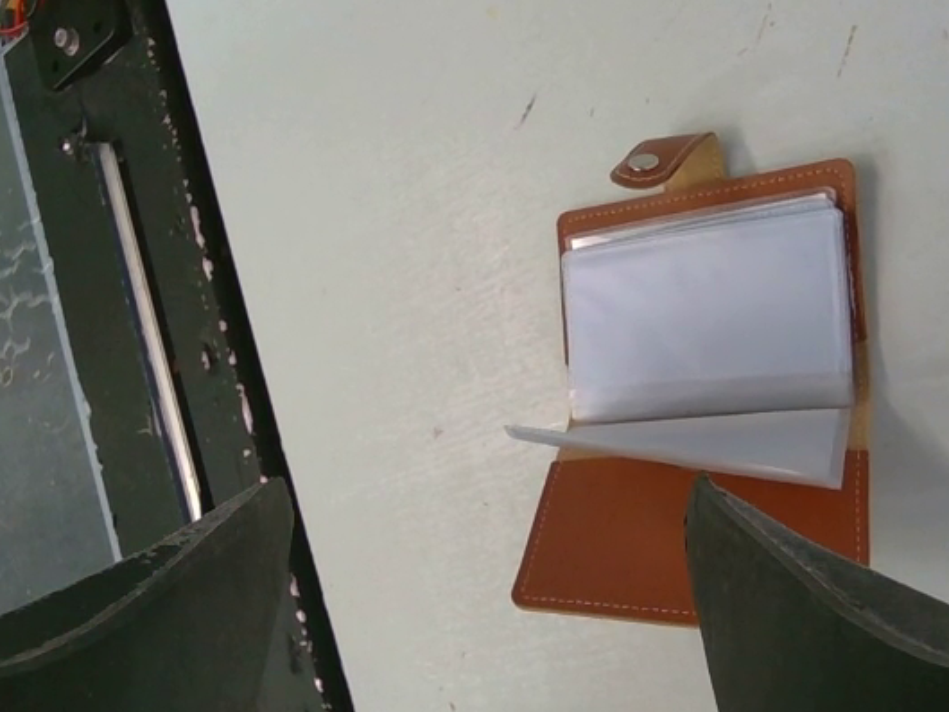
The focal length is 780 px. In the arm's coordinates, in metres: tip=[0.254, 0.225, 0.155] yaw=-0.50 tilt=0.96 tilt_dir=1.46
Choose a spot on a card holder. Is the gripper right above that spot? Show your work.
Card holder: at (605, 555)
Where the gripper would land: (655, 453)
Offset right in the picture ≈ -0.012 m
Offset up in the picture ≈ -0.032 m
Picture right, in the arm's axes = (cos(yaw), sin(yaw)) = (cos(-0.50), sin(-0.50)) = (0.878, -0.479)
Picture up, in the arm's axes = (-sin(yaw), cos(yaw)) = (0.479, 0.878)
Move = offset right × picture right + offset up × picture up = -0.012 × (0.878, -0.479) + (-0.032) × (0.479, 0.878) = (-0.026, -0.022) m
New position = tip + move = (0.254, 0.225) + (-0.026, -0.022) = (0.228, 0.203) m
Distance to move = √((-0.026)² + (-0.022)²) = 0.034 m
Lined up (within 0.02 m)? 0.034 ≥ 0.02, so no
